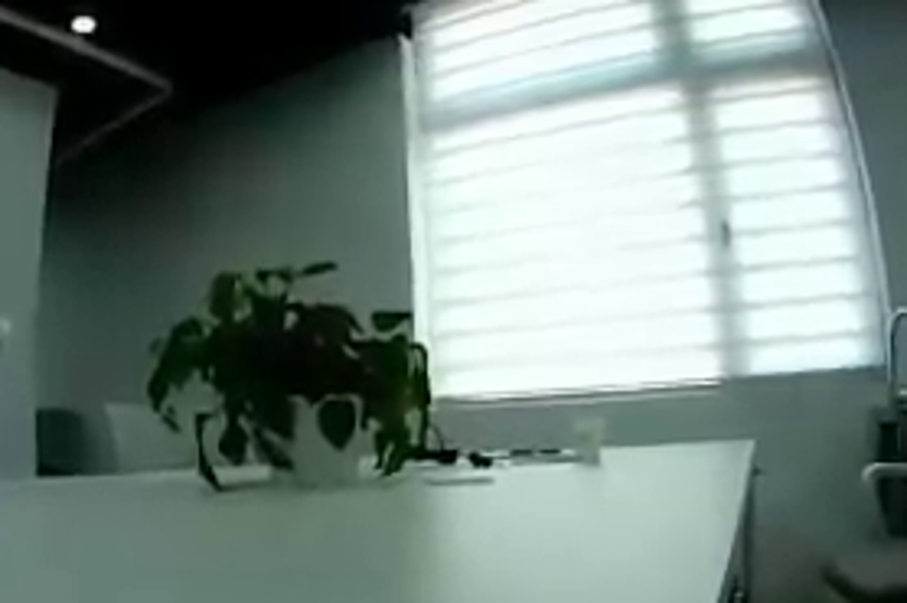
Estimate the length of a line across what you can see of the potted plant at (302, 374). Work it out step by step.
True size ~ 41.0 cm
Endpoints: (147, 391), (427, 362)
Size in the image = sqrt((427 - 147)**2 + (391 - 362)**2) = 281 px
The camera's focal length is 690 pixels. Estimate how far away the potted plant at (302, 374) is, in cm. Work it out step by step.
Distance = focal length * true size / size in the image = 690 * 41.0 / 281 = 100.7 cm
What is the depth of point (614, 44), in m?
2.495
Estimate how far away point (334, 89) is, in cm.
319.3
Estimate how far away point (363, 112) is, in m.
3.083
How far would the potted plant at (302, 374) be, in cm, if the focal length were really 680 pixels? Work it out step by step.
Distance = focal length * true size / size in the image = 680 * 41.0 / 281 = 99.2 cm
